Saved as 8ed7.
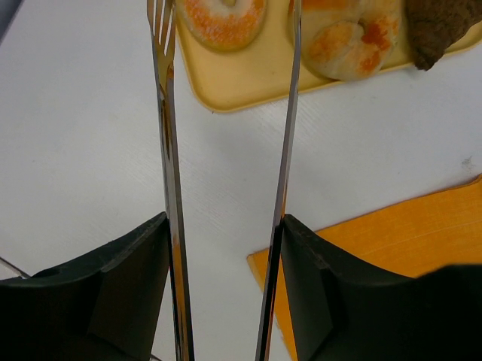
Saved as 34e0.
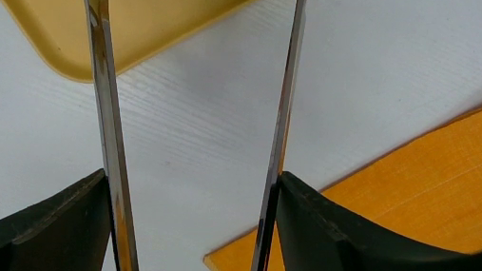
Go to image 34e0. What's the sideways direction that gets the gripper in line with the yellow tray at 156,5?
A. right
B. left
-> B
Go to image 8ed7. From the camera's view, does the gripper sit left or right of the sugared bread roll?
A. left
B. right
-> A
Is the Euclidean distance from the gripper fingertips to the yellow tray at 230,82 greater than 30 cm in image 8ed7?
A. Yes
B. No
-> B
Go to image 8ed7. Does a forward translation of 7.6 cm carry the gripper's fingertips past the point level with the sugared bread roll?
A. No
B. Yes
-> A
